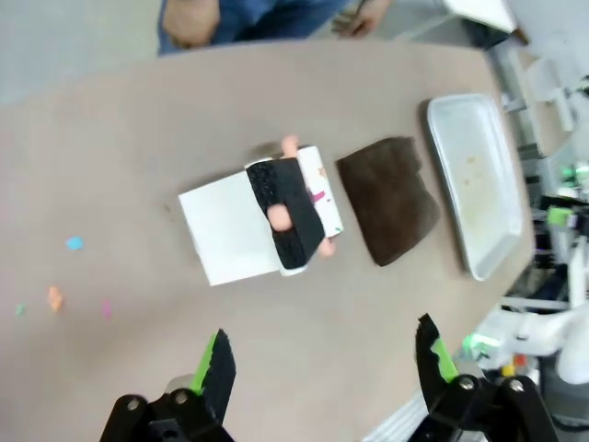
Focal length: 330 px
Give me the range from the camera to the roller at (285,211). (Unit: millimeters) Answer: Roughly 233 mm.
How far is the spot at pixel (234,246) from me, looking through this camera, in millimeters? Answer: Roughly 326 mm from the viewpoint.
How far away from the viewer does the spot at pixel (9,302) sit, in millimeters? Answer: Looks like 238 mm.
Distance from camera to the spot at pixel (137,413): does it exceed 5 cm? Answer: yes
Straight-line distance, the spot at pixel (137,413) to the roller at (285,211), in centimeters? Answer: Roughly 17.3 cm.
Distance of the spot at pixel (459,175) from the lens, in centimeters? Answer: I'd say 60.0 cm.
